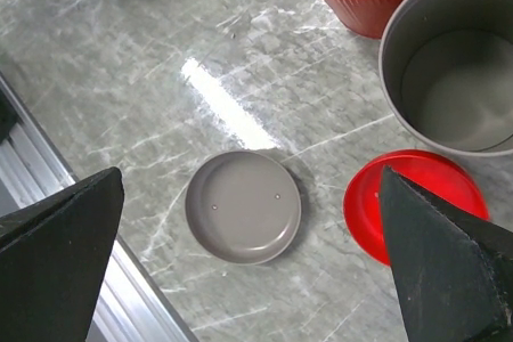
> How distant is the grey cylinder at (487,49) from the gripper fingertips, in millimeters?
approx. 305 mm
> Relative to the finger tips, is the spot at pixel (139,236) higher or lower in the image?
lower
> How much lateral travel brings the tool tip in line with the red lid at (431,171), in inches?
right: 5.5 in
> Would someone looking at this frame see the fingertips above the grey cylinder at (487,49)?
no
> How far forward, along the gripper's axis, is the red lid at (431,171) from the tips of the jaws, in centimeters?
approx. 12.1 cm
